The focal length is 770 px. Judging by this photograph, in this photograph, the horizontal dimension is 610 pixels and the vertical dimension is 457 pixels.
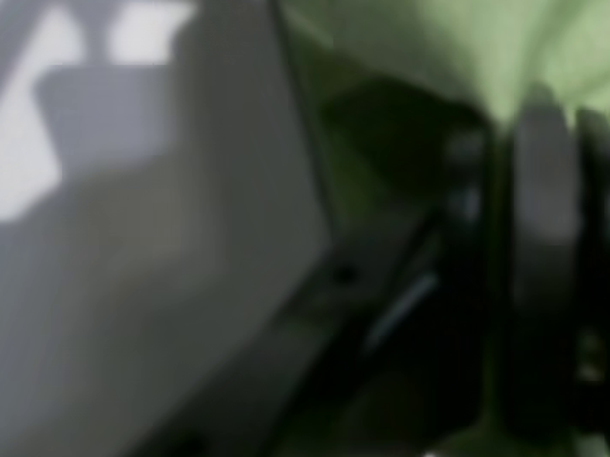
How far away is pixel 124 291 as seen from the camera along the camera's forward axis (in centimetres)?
19.6

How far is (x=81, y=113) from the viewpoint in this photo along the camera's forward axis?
0.186 meters

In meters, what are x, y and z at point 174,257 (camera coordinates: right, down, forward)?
(-0.028, 0.007, 0.192)

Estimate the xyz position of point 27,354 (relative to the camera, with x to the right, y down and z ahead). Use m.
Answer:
(-0.062, 0.030, 0.206)

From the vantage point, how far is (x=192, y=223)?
189 mm

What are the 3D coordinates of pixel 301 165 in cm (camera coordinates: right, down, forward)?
(0.0, -1.4, 18.1)

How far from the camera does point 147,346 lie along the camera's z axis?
200 mm

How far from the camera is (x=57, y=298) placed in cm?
20.0

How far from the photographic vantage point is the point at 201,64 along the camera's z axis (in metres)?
0.178

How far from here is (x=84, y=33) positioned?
181 mm

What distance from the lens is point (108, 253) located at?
195mm

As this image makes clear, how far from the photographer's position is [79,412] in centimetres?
20.8
